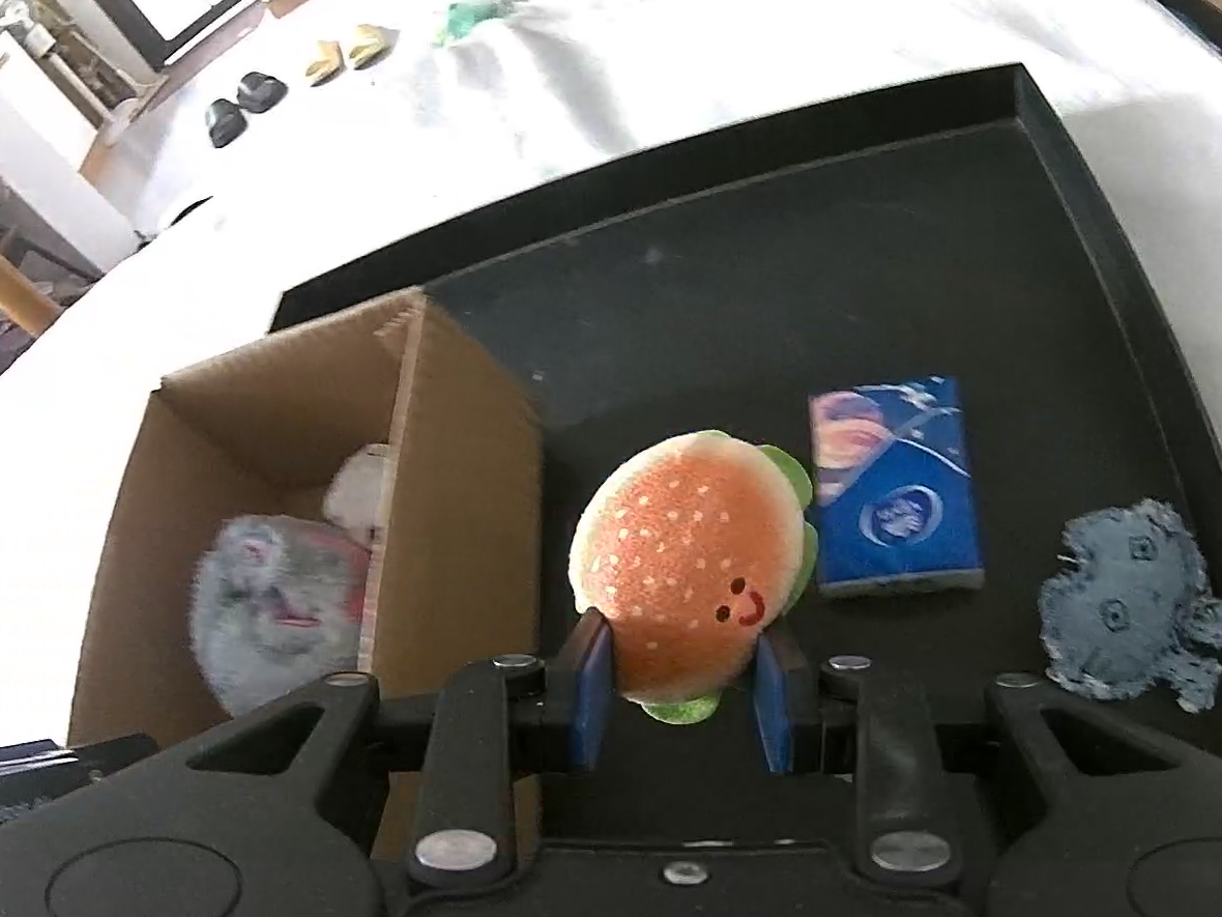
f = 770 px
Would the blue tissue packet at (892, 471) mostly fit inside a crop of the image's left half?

No.

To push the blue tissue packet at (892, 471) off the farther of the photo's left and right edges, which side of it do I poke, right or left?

Right.

